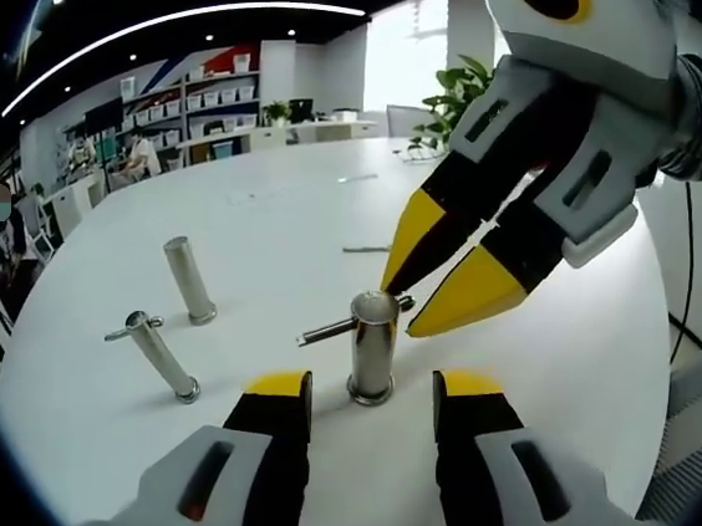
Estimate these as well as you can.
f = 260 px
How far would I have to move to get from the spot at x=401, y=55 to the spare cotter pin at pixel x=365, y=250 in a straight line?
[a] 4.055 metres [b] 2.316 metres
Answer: [a] 4.055 metres
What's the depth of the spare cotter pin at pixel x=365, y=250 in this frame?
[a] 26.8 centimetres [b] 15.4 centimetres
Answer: [a] 26.8 centimetres
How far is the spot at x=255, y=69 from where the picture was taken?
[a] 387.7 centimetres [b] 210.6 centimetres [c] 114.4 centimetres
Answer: [a] 387.7 centimetres
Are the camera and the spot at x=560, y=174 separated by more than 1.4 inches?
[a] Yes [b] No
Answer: [a] Yes
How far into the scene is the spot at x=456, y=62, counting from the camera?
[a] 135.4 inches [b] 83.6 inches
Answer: [b] 83.6 inches
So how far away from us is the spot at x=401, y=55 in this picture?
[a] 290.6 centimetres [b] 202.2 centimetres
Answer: [a] 290.6 centimetres
